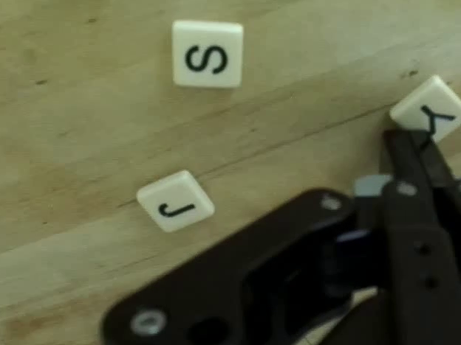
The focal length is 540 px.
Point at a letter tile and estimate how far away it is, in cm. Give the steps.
Location: (207, 54)
Edge pixels: (172, 53), (242, 56)
Apparent size = √((242 − 172)² + (56 − 53)²) = 70 px
Actual size ≈ 1.9 cm
Depth = focal length × actual size / apparent size = 540 × 1.9 / 70 = 14.7 cm
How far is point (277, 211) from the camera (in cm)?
11.7
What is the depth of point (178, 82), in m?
0.15
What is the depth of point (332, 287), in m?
0.12
